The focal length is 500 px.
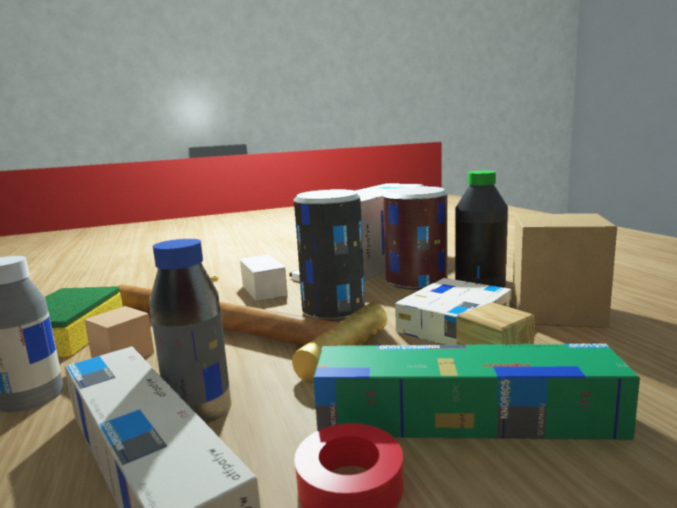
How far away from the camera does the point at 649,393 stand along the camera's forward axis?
1.094ft

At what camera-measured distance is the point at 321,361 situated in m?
0.316

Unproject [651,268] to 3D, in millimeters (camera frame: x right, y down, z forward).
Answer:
(378, 18, 600)

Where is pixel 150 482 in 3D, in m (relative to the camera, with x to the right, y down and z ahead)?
(-0.081, 0.099, 0.215)

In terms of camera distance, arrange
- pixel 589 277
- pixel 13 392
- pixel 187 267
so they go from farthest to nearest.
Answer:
pixel 589 277 → pixel 13 392 → pixel 187 267

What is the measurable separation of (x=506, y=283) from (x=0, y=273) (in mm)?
487

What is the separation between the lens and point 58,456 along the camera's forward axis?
0.300 metres

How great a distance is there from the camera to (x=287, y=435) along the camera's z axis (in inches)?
12.16

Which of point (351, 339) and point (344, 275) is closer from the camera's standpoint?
point (351, 339)

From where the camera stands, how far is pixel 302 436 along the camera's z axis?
307mm

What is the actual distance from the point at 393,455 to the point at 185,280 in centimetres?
15.9

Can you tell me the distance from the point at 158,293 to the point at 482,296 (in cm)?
28.2

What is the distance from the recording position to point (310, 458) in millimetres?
256

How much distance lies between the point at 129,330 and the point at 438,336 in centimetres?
26.2

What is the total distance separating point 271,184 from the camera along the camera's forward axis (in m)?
1.226

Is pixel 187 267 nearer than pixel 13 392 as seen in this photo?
Yes

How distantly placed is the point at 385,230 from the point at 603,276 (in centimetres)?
23.4

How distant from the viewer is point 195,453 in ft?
0.764

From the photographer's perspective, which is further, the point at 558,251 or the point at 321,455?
the point at 558,251

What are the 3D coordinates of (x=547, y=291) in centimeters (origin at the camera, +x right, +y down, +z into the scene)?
(18.7, 3.4, 44.4)

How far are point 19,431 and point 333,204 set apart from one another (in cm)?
29.4

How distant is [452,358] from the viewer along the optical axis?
309mm

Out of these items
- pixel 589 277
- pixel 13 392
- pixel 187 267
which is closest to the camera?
pixel 187 267
